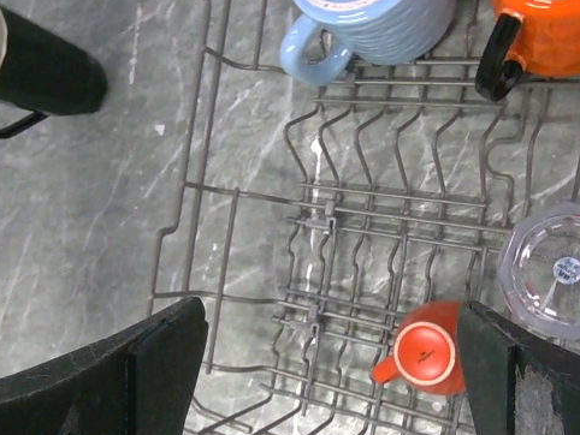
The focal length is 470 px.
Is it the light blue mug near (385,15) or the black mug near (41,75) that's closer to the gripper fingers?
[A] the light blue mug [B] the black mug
A

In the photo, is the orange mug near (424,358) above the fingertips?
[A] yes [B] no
B

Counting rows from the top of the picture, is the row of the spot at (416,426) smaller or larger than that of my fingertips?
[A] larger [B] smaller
A

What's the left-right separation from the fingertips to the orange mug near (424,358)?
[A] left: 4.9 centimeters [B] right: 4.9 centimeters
B

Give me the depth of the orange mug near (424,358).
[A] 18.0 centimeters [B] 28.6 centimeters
B

